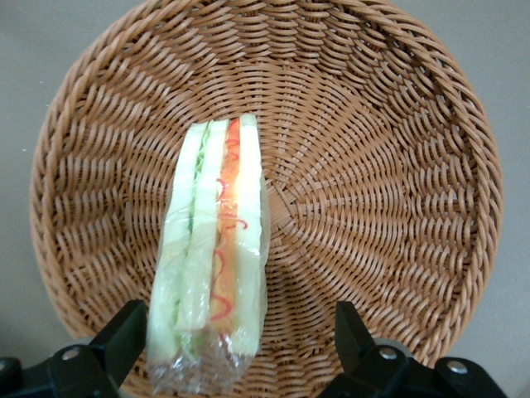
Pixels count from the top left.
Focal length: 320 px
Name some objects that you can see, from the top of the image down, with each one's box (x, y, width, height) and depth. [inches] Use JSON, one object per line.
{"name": "brown wicker basket", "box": [31, 0, 471, 397], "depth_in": 9.2}
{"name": "wrapped sandwich", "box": [147, 114, 123, 279], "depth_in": 5.3}

